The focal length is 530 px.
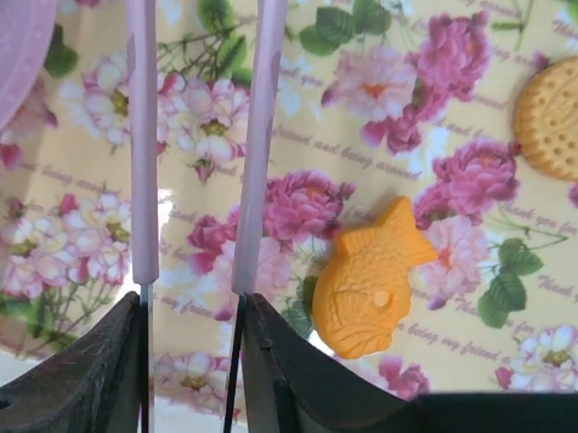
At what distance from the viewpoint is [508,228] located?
22.6 cm

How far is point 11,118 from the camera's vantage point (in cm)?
18.6

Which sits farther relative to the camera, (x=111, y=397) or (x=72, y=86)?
(x=72, y=86)

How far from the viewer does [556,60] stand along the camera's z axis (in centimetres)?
23.0

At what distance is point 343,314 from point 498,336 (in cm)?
7.4

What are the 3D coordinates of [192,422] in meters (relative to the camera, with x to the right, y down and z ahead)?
(-0.040, 0.085, 0.212)

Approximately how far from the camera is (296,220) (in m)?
0.21

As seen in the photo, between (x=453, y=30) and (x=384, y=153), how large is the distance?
56mm

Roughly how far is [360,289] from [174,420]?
0.307 ft

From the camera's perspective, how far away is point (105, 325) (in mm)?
109

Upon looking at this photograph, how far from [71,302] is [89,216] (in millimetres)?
36

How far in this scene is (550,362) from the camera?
23.1 cm

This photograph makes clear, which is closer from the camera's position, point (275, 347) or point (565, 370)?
point (275, 347)

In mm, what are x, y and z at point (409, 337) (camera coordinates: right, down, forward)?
(48, 49, 221)

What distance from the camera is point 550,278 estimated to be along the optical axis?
230 millimetres

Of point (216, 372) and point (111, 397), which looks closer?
point (111, 397)

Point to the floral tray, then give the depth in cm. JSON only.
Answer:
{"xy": [449, 7], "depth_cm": 22.2}

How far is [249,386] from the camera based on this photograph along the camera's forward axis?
0.385 feet

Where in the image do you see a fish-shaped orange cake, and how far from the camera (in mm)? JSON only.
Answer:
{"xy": [366, 277], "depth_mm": 199}
